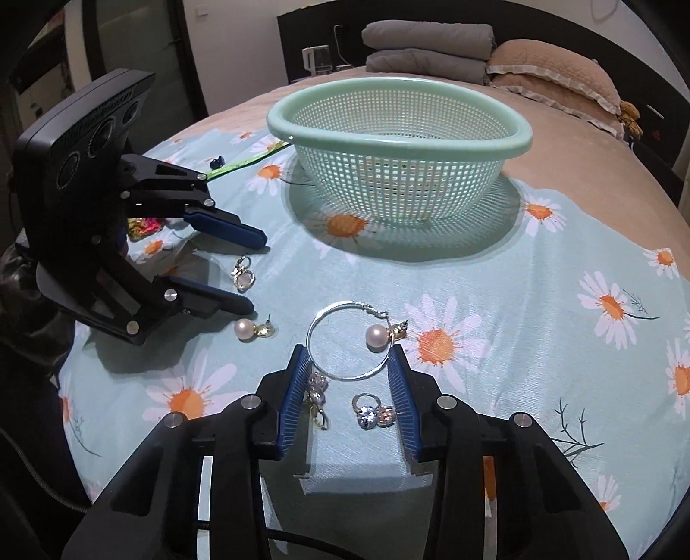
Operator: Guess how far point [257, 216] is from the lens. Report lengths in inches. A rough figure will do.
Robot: 8 inches
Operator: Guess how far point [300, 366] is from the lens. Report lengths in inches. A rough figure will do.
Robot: 4 inches
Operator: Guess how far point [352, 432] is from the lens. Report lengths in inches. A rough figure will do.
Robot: 4 inches
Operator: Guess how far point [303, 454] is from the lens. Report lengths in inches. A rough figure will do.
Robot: 4 inches
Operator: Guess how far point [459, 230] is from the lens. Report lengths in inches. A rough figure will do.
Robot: 7 inches
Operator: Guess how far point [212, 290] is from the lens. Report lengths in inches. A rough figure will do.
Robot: 5 inches
